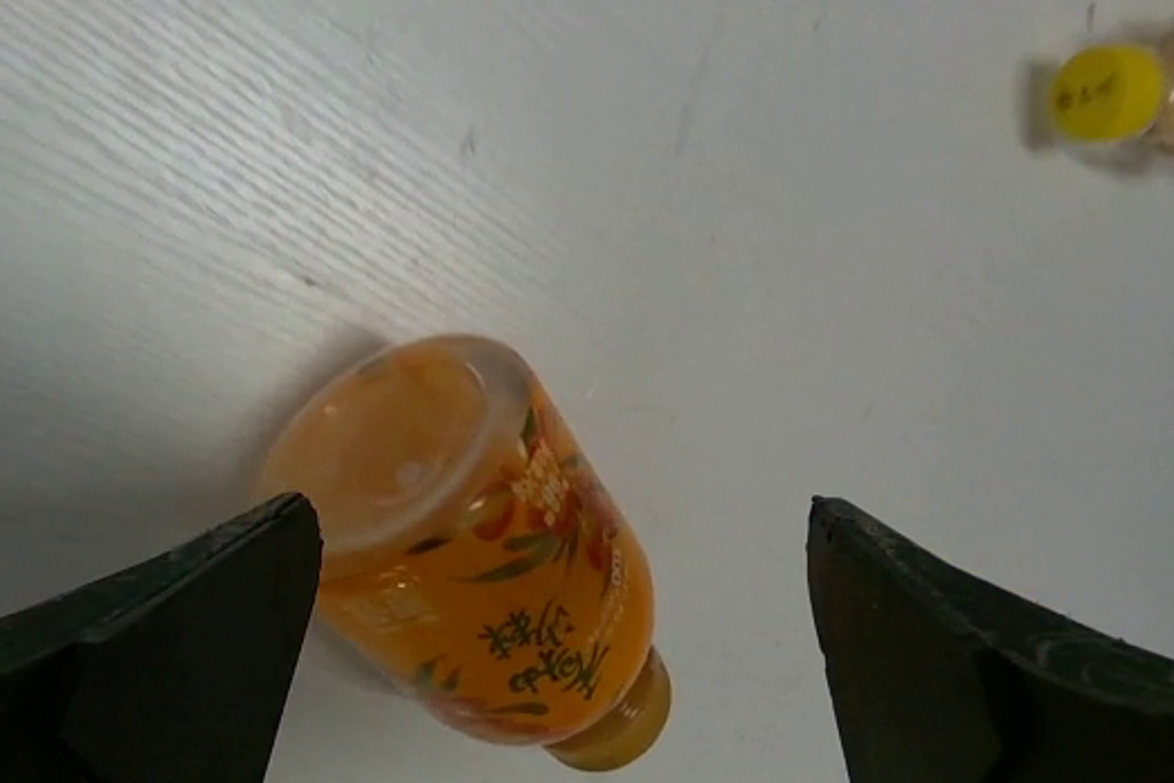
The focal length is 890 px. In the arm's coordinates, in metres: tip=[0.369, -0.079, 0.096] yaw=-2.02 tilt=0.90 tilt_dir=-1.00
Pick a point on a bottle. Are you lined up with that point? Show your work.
Bottle: at (484, 570)
Spot straight below the gripper: (529, 502)
Gap right in the image ~ -0.008 m
Gap up in the image ~ -0.012 m
Image right, in the arm's axes = (cos(yaw), sin(yaw)) = (cos(-2.02), sin(-2.02)) = (-0.434, -0.901)
Image up, in the arm's axes = (-sin(yaw), cos(yaw)) = (0.901, -0.434)
Move = gap right * image right + gap up * image up = -0.008 * (-0.434, -0.901) + (-0.012) * (0.901, -0.434) = (-0.007, 0.012) m
New position = tip + move = (0.369, -0.079) + (-0.007, 0.012) = (0.362, -0.067) m
Length of the move = sqrt((-0.007)**2 + 0.012**2) = 0.014 m
Lined up (within 0.02 m)? 0.014 < 0.02, so yes
